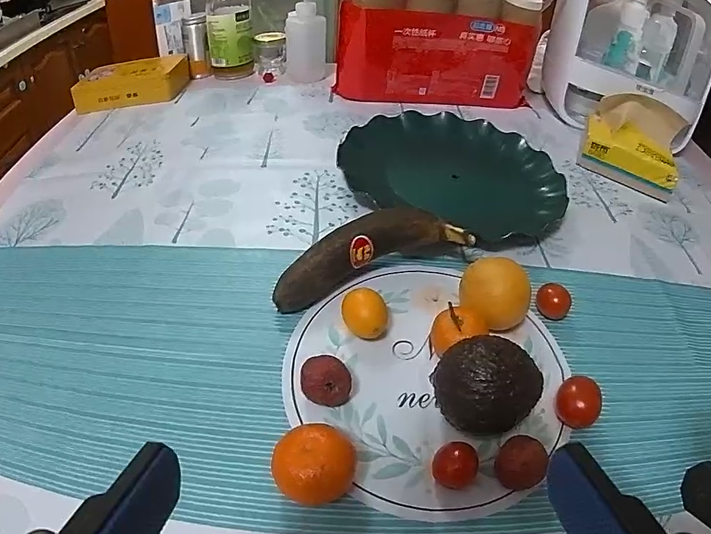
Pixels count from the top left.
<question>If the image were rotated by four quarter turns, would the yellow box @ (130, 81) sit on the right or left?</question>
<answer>left</answer>
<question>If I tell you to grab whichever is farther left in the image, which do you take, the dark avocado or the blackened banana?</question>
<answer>the blackened banana</answer>
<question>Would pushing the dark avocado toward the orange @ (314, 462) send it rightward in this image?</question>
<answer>no</answer>
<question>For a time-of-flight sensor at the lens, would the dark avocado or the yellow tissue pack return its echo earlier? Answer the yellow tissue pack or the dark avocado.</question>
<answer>the dark avocado</answer>
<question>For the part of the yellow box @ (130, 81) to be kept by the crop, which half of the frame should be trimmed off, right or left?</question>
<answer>right</answer>
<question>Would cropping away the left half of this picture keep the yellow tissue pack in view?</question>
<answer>yes</answer>
